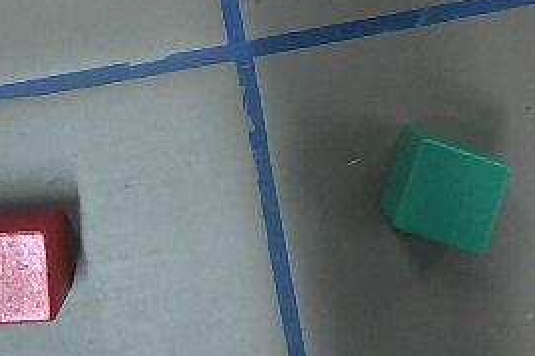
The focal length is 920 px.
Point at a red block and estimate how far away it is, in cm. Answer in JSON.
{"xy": [12, 253], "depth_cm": 48.1}
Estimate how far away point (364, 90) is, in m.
0.52
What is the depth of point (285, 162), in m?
0.52
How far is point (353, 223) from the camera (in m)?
0.52
